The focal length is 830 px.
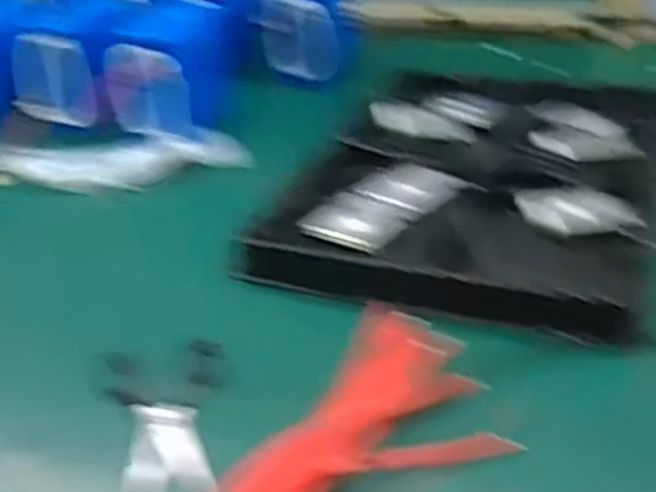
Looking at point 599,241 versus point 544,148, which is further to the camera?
point 544,148

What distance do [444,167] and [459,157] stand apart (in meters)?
0.02

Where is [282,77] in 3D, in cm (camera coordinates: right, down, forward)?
(-6.3, -23.4, 116.2)

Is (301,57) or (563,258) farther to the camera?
(301,57)

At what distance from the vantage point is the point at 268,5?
106.7cm

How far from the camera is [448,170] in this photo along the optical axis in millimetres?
877

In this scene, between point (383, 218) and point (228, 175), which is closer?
point (383, 218)

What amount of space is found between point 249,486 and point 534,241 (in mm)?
372

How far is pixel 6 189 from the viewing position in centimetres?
91.4

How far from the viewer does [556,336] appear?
2.114 ft

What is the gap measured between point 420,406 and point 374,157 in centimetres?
37.7

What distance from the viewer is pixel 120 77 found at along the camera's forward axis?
37.47 inches

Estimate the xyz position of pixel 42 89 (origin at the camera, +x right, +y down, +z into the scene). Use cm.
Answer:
(-35.6, -19.6, 103.8)

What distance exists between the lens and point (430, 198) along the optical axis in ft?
2.73

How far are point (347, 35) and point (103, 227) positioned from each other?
1.650 ft

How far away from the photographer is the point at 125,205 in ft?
2.93

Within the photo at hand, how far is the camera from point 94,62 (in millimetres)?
1027

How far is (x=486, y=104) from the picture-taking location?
1.01 m

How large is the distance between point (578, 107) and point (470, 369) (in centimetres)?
46.7

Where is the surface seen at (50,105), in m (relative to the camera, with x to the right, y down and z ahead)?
(-0.347, -0.176, 1.042)

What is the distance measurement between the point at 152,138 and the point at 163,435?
1.646 ft

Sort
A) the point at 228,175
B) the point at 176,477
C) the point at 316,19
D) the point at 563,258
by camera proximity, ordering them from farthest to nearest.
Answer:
1. the point at 316,19
2. the point at 228,175
3. the point at 563,258
4. the point at 176,477

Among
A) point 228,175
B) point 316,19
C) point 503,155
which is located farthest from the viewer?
point 316,19
